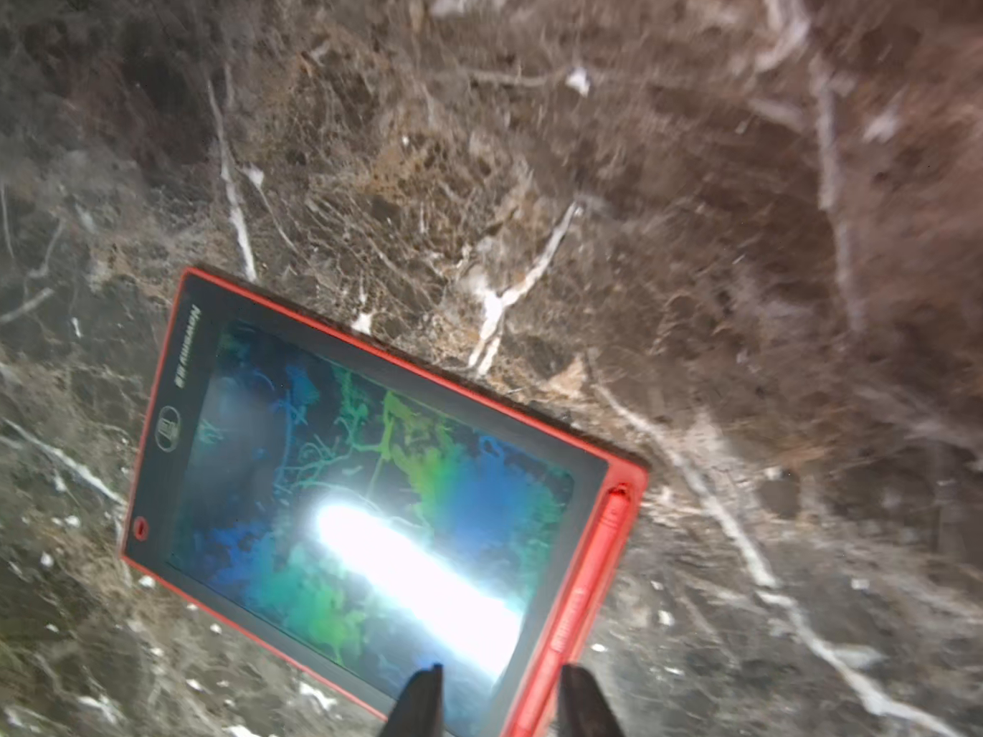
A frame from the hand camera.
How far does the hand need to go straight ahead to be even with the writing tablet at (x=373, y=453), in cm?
11.6 cm forward.
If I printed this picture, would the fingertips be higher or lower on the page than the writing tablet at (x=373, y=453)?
The fingertips are lower in the picture.
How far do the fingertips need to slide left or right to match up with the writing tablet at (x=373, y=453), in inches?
2.1 in left, roughly.
